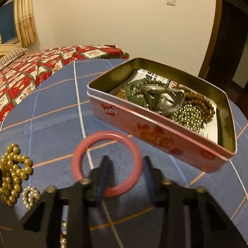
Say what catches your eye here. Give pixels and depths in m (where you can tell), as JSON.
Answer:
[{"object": "open pink tin", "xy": [147, 130], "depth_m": 0.123}, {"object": "pink bangle", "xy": [107, 134]}, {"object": "green bangle", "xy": [137, 95]}, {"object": "gold beads", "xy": [14, 169]}]

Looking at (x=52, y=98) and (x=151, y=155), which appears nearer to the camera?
(x=151, y=155)

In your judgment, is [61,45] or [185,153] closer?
[185,153]

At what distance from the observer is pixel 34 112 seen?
16.6 cm

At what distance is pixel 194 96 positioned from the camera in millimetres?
163

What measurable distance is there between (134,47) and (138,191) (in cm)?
143.0

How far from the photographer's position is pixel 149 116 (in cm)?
11.1

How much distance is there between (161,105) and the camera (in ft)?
0.590

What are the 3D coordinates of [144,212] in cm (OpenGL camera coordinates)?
(2.0, -8.5, -8.8)

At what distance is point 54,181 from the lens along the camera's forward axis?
0.341 feet

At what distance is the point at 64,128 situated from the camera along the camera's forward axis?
0.150m

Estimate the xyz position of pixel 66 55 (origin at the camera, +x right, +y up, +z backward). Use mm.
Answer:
(-218, 264, -351)

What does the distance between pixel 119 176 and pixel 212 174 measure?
0.120 m

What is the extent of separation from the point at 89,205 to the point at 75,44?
2052 millimetres

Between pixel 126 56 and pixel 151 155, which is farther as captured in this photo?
pixel 126 56

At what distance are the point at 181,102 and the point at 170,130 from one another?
7.7 cm

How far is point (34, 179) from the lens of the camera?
10.0 cm

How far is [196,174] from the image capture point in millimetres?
110
